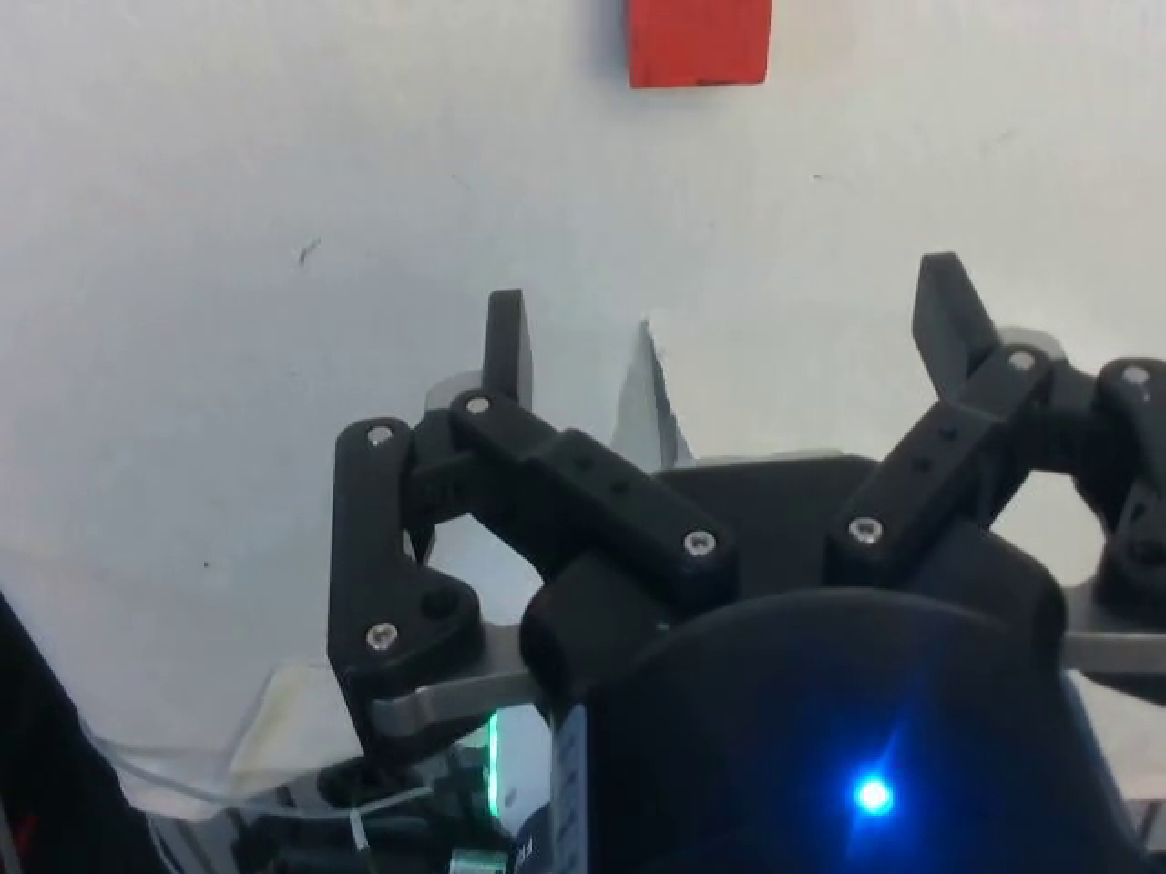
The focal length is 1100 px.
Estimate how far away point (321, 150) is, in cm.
46.5
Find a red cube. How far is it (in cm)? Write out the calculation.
Position in the image: (698, 42)
Endpoints: (627, 44), (769, 44)
Apparent span = 769 − 627 = 142 px
Real span ≈ 5.0 cm
Distance from the camera = focal length × real span / apparent span = 1100 × 5.0 / 142 = 38.7 cm
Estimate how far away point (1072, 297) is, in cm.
51.3
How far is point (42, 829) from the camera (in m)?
0.96
